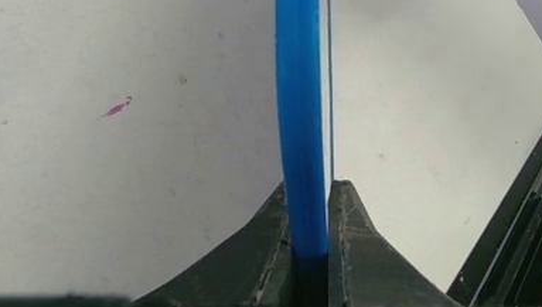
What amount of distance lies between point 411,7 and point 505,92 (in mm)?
135

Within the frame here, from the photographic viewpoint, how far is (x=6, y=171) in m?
0.246

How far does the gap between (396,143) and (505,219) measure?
0.420 ft

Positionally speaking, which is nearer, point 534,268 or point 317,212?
point 317,212

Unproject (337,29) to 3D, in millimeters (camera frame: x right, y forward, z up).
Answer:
(47, 418, 86)

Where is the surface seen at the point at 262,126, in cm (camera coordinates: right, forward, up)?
(-0.4, 33.9, 1.5)

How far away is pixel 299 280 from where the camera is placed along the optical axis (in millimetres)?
100

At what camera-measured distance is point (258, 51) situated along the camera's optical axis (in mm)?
359

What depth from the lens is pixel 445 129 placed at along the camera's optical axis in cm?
45.8

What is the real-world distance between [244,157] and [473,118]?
250mm

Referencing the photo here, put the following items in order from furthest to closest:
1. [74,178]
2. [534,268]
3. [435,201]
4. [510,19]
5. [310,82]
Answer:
1. [510,19]
2. [534,268]
3. [435,201]
4. [74,178]
5. [310,82]

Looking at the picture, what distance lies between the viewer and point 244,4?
36.8 cm

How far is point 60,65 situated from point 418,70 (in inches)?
10.98

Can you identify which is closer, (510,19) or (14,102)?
(14,102)

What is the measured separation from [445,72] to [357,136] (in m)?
0.147

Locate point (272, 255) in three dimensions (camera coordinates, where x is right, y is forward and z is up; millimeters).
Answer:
(1, 97, -16)

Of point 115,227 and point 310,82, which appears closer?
point 310,82

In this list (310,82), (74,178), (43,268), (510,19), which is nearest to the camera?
(310,82)

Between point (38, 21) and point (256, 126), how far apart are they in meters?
0.119

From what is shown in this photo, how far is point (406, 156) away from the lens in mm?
412

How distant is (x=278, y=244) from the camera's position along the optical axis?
0.333 ft

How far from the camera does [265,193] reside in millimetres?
322

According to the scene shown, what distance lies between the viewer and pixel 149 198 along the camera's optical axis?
280 mm
